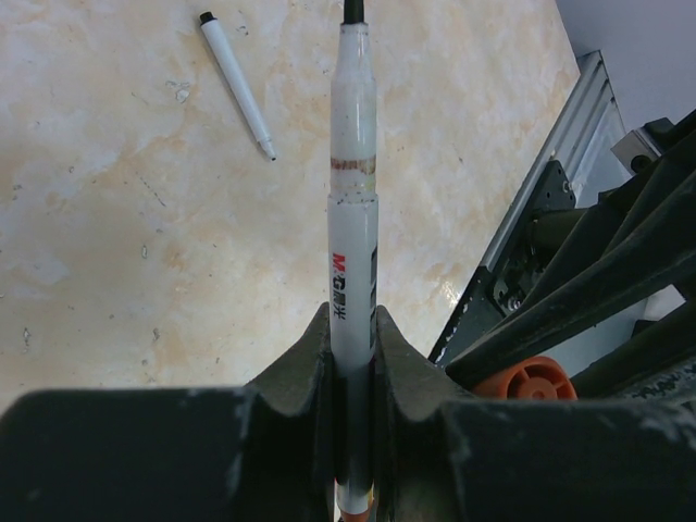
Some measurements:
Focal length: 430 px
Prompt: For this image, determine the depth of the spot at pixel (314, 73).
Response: 28.0 cm.

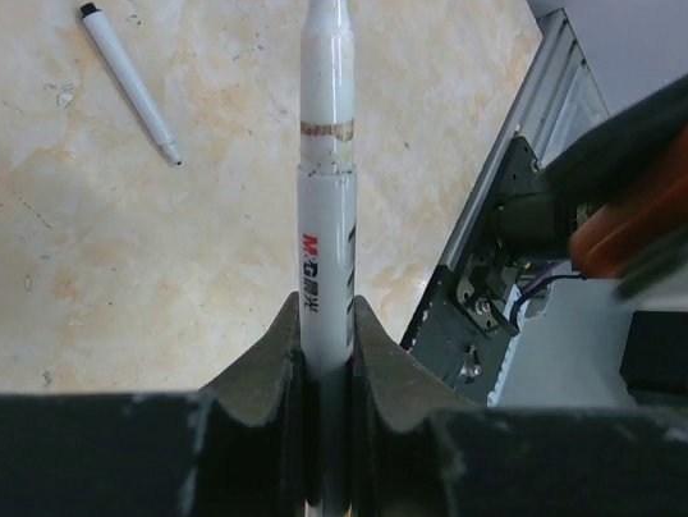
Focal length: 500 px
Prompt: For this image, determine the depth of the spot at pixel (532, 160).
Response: 50.9 cm.

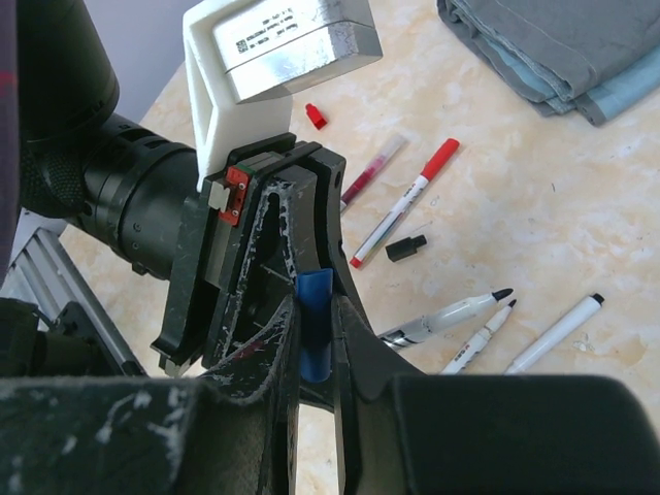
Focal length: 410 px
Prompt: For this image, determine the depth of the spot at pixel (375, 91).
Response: 42.5 cm.

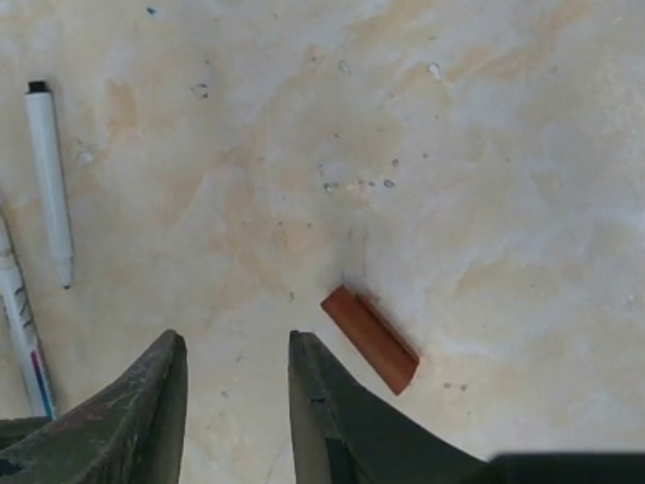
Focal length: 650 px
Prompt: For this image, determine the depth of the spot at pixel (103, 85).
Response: 24.7 cm.

